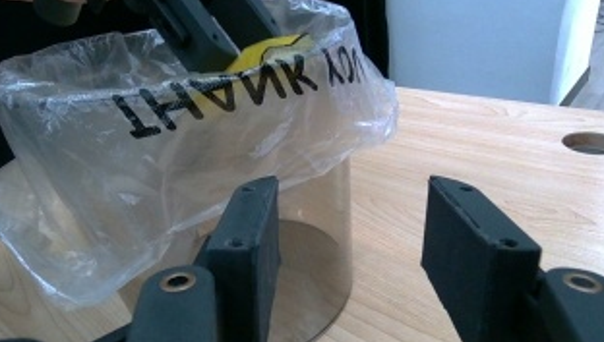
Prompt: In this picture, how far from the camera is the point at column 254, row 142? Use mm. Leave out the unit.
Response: 159

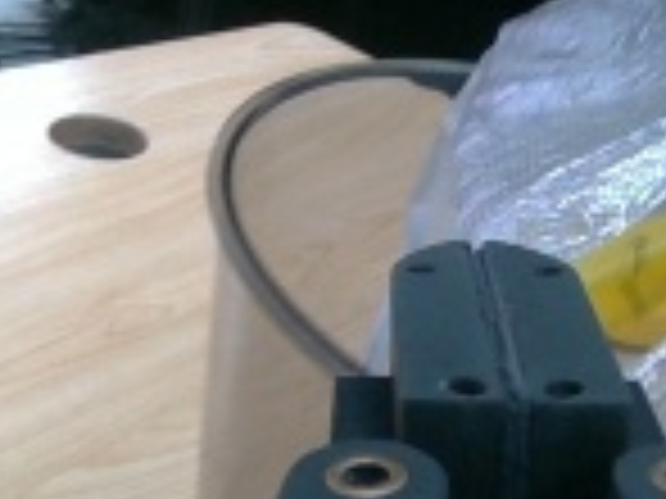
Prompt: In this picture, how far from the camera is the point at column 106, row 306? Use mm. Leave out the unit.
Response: 402

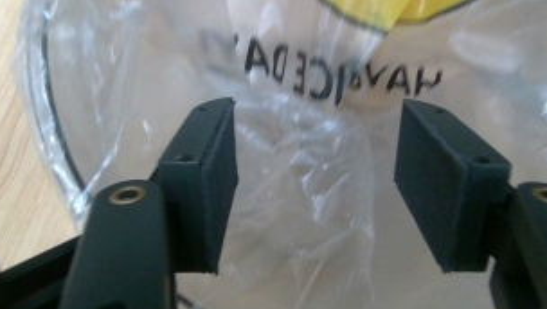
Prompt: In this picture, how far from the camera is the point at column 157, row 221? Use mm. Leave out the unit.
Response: 68

